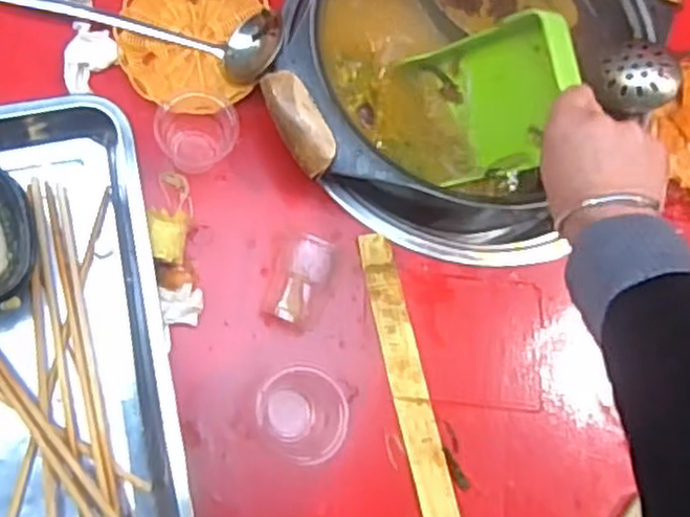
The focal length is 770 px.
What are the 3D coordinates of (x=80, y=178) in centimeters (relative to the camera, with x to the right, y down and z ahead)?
(-23.1, -6.9, 63.8)

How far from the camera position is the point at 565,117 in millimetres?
548

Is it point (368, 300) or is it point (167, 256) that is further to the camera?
point (368, 300)

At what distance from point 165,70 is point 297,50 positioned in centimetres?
12.7

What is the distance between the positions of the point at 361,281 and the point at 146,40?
0.290 meters

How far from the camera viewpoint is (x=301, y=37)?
2.096 ft

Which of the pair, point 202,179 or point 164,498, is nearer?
point 164,498

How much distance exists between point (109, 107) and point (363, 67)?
0.227m

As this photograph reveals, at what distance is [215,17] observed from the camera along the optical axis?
0.684 m

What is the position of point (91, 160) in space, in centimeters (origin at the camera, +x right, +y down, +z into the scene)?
(-22.2, -8.5, 64.2)

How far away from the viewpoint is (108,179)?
2.113 ft

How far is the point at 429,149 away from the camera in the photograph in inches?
27.33

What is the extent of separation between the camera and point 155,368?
602 millimetres

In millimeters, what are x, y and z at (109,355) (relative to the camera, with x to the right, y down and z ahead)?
(-197, 79, 631)

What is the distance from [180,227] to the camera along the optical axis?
62.7 cm

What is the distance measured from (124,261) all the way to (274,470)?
0.207 m

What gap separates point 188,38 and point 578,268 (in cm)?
38.7

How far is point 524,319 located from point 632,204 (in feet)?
0.668

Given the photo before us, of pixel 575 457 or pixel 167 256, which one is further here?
pixel 575 457

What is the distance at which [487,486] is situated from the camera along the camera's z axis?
684 mm

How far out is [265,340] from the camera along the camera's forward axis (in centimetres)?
66.5
